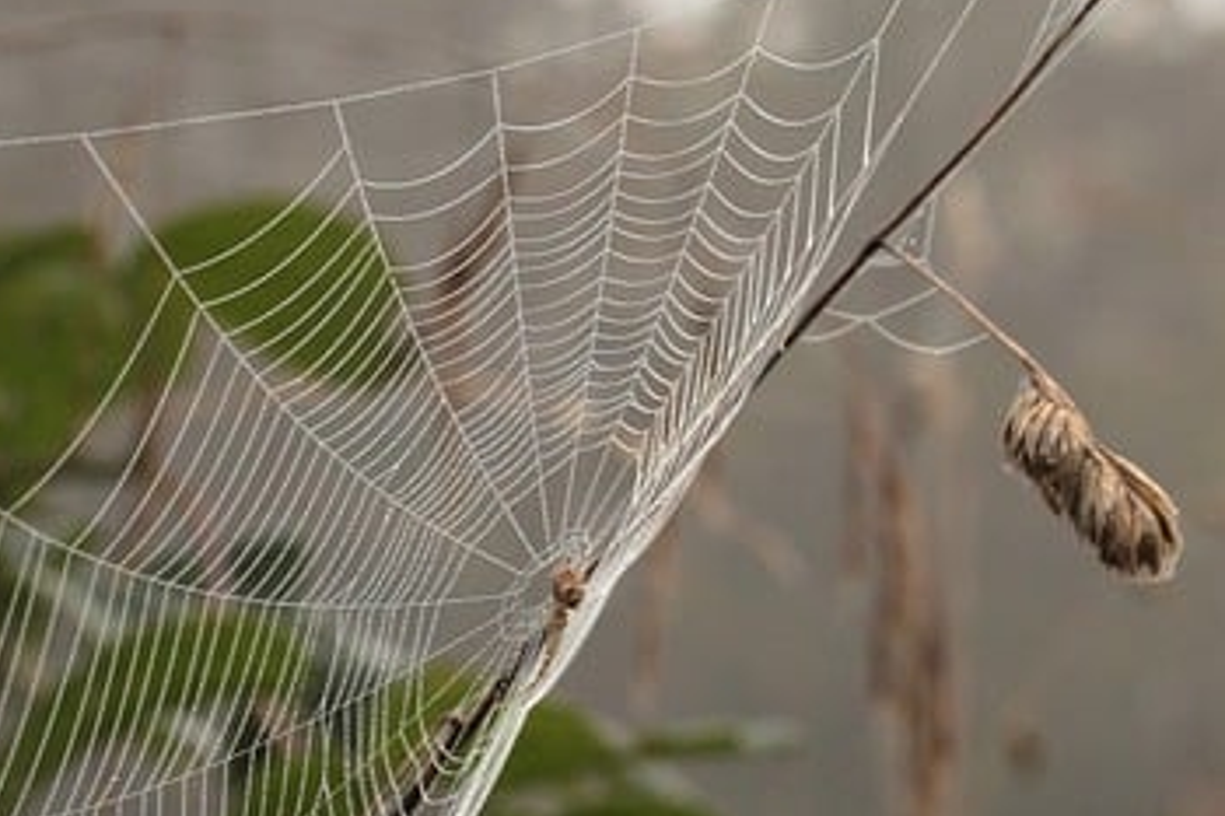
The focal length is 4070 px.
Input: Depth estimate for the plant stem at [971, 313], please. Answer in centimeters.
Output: The range from the camera to the plant stem at [971, 313] is 43.8 cm.
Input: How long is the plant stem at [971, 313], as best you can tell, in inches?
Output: The object referred to as the plant stem at [971, 313] is roughly 0.9 in long.
